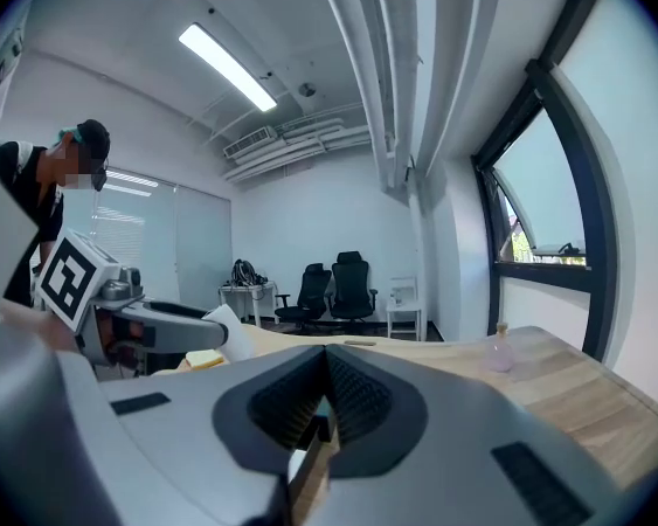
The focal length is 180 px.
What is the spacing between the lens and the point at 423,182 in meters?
2.03

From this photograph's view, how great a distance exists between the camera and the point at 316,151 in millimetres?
2417

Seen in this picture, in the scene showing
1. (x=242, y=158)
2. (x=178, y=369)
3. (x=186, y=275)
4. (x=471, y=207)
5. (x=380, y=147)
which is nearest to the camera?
(x=178, y=369)

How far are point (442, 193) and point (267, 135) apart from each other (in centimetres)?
236.7

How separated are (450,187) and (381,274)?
1.52 meters

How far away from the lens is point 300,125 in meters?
2.32

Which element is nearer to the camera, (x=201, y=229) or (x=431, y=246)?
(x=431, y=246)

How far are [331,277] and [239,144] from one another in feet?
8.26

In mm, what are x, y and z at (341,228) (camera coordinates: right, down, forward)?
(196, -525, 2646)

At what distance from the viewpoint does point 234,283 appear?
2622mm

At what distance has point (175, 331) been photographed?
0.12 metres

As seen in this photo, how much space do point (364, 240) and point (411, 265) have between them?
2.564 feet

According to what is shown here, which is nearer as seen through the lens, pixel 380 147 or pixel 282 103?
pixel 380 147

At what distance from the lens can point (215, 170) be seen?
269.6cm

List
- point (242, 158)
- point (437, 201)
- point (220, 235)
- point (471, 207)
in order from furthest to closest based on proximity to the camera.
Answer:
point (220, 235), point (242, 158), point (437, 201), point (471, 207)

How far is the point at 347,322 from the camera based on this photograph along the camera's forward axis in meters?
2.68

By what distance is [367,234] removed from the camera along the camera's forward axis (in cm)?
253.9

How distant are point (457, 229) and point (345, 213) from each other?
1.69m

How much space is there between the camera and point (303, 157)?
2534mm

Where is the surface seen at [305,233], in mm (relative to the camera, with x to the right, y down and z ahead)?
(-378, -483, 2814)

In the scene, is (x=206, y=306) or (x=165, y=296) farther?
(x=206, y=306)

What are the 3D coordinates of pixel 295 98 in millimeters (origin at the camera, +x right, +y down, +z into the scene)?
(-452, -2220, 1838)

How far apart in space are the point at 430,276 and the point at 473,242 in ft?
3.85
